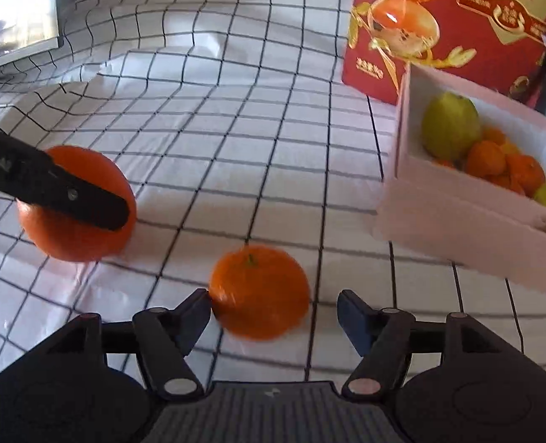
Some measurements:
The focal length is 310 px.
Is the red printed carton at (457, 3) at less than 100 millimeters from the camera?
no

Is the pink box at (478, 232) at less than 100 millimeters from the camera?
no

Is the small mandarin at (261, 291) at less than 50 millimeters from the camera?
no

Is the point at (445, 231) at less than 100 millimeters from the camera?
no

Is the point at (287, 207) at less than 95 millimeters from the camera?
no

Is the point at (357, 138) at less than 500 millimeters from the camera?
yes

